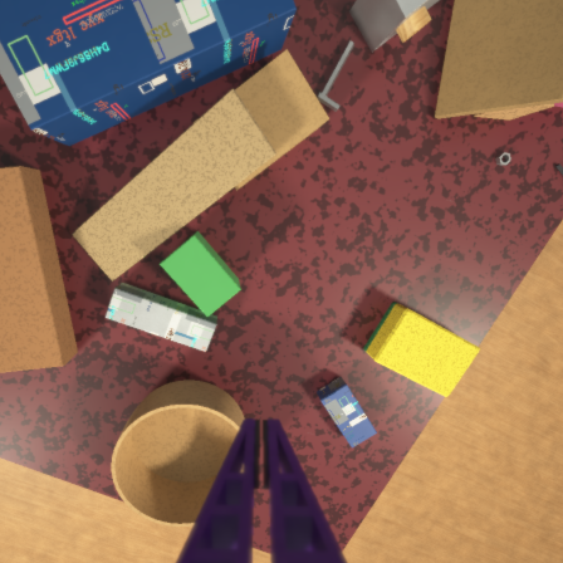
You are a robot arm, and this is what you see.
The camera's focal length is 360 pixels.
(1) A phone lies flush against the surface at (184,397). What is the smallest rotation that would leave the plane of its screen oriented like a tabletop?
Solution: about 89 deg
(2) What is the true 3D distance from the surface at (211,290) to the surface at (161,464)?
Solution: about 7.8 inches
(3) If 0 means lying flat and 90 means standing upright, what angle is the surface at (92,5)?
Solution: about 0 deg
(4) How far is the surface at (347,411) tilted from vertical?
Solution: about 90 deg
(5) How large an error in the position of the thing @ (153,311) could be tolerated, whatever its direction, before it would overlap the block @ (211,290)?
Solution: about 0.4 inches
